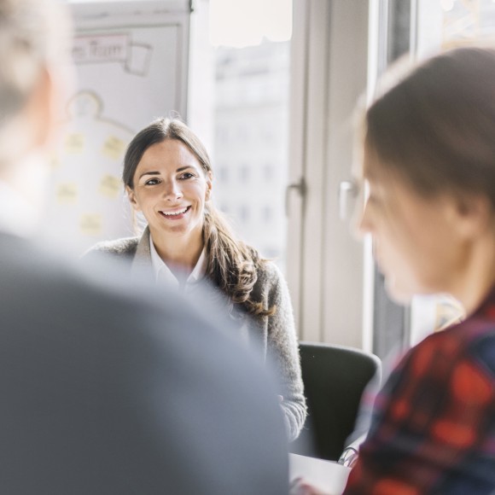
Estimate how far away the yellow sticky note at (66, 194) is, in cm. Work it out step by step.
Edges: (55, 193), (77, 193)
Physical span ≈ 9.7 cm
Span in the image = 77 - 55 = 22 px
Focal length ≈ 570 px
Distance = focal length · physical span / span in the image = 570 · 9.7 / 22 = 251.3 cm
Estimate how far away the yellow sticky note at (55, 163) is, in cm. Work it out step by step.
Edges: (55, 156), (55, 169)
Physical span ≈ 6.1 cm
Span in the image = 169 - 156 = 13 px
Distance = focal length · physical span / span in the image = 570 · 6.1 / 13 = 267.5 cm
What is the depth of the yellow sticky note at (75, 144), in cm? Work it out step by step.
Edges: (74, 132), (74, 154)
Physical span ≈ 9.4 cm
Span in the image = 154 - 132 = 22 px
Distance = focal length · physical span / span in the image = 570 · 9.4 / 22 = 243.5 cm
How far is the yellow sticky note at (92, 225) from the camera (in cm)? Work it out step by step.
Edges: (79, 224), (102, 224)
Physical span ≈ 10.0 cm
Span in the image = 102 - 79 = 23 px
Distance = focal length · physical span / span in the image = 570 · 10.0 / 23 = 247.8 cm
